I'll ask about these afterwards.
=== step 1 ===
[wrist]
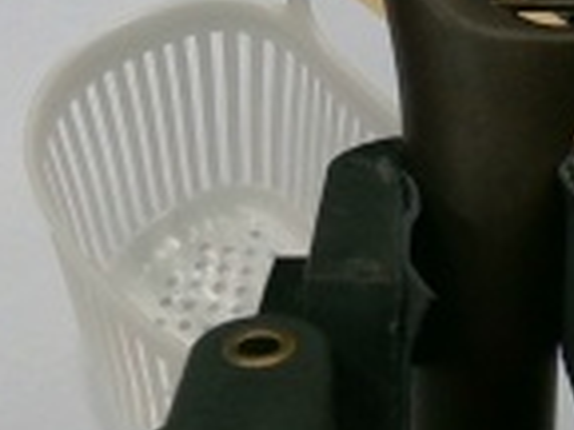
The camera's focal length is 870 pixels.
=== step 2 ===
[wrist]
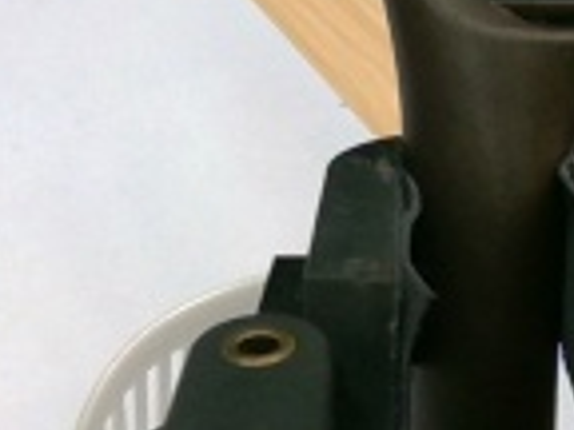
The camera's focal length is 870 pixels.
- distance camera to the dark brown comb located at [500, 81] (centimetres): 8.7
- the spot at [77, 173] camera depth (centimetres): 34.7
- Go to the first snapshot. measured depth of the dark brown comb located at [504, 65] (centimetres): 8.6
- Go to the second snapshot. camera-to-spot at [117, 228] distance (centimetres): 33.2
